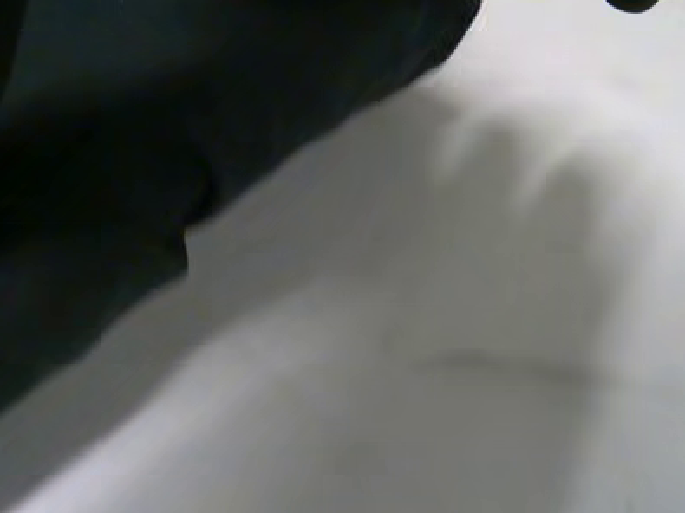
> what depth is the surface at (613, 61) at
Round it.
about 27 cm
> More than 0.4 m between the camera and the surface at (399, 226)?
nope
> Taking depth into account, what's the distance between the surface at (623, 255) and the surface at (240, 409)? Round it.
about 11 cm
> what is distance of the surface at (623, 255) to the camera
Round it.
about 18 cm
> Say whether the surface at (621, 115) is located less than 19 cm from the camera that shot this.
nope
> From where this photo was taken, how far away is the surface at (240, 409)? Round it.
about 12 cm
